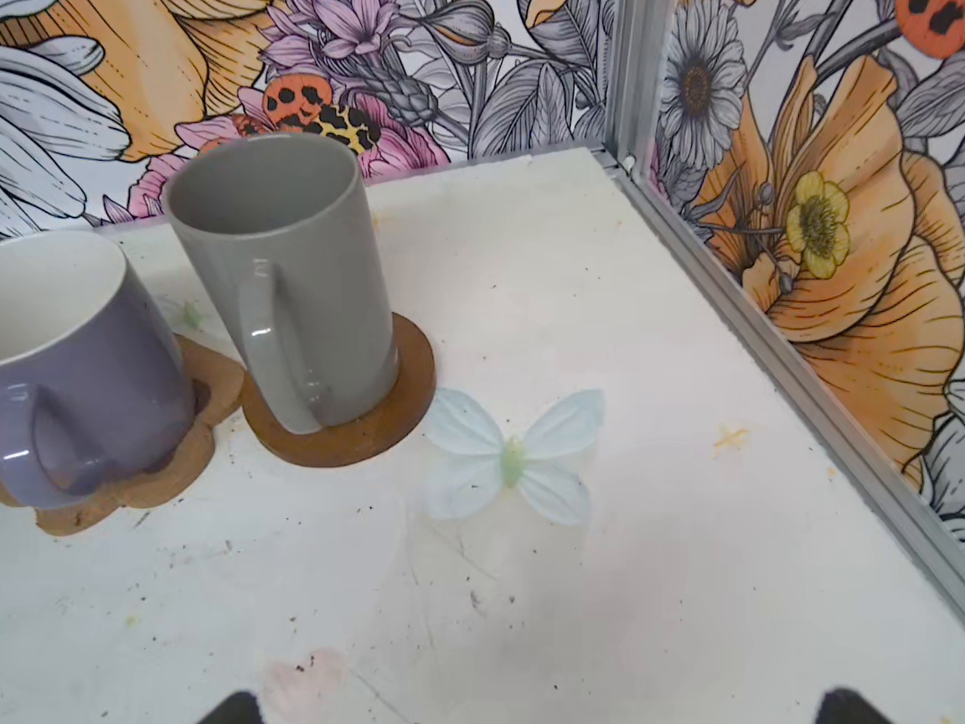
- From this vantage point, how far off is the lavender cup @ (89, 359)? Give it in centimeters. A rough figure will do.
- The lavender cup @ (89, 359) sits about 24 cm away.
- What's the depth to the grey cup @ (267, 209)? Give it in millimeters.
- Estimated at 279 mm.
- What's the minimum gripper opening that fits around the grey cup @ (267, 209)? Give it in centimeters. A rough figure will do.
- 7 cm
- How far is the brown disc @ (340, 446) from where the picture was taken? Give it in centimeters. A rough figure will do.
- That's 30 cm.
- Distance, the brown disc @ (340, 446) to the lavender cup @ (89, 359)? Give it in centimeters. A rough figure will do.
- They're about 11 cm apart.
